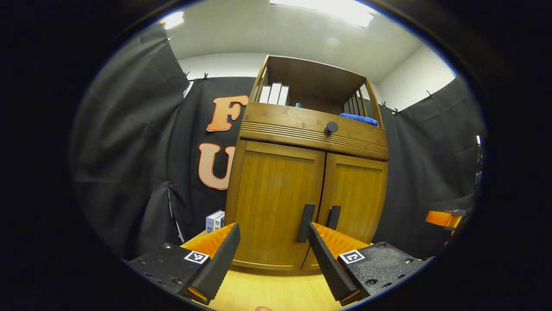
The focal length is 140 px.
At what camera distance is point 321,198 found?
0.393m

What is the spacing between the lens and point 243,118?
1.355 feet

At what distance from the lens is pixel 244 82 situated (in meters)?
0.861

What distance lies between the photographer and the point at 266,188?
0.384 metres

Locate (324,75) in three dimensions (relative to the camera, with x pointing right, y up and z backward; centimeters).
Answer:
(25.1, 52.0, -61.6)

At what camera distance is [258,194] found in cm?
37.9

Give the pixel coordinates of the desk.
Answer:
(267,291)

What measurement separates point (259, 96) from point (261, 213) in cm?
50.6

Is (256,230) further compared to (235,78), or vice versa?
(235,78)

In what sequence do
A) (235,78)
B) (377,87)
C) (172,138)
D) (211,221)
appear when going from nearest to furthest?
(211,221), (172,138), (235,78), (377,87)

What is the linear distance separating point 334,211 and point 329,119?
33.5cm

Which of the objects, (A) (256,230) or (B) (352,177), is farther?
(B) (352,177)

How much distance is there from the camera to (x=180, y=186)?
0.728m

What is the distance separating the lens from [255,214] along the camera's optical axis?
1.209 feet

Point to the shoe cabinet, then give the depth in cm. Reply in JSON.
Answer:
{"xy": [308, 182], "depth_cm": 39.5}

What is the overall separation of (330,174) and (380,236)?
1.050 metres

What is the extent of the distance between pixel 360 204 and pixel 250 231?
37.0cm

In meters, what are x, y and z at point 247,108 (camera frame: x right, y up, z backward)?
(-0.103, 0.183, -0.423)

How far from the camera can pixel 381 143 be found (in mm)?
412
